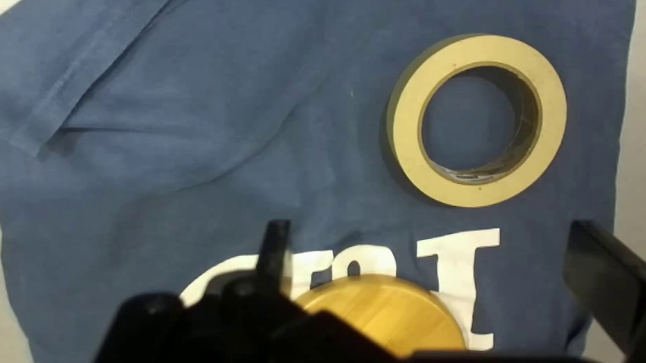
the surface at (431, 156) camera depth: 36cm
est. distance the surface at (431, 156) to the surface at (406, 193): 3cm
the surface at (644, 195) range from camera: 38cm
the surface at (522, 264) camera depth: 40cm
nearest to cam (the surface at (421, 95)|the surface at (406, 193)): the surface at (421, 95)
